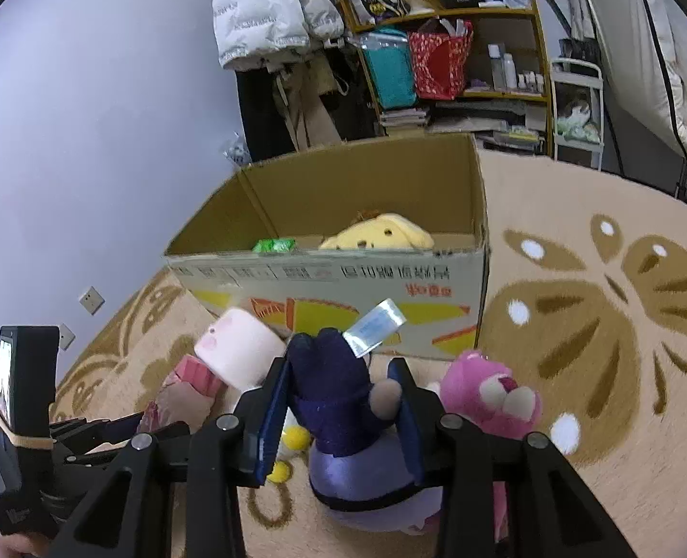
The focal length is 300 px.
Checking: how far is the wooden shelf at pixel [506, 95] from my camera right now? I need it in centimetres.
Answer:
76.3 centimetres
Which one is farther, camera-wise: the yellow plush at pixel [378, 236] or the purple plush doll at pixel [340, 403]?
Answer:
The yellow plush
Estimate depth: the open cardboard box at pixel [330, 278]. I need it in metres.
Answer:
0.165 metres
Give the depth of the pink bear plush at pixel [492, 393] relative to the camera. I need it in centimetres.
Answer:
13.7 centimetres
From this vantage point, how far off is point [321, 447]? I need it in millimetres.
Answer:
104 millimetres
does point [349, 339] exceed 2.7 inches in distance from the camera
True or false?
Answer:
True
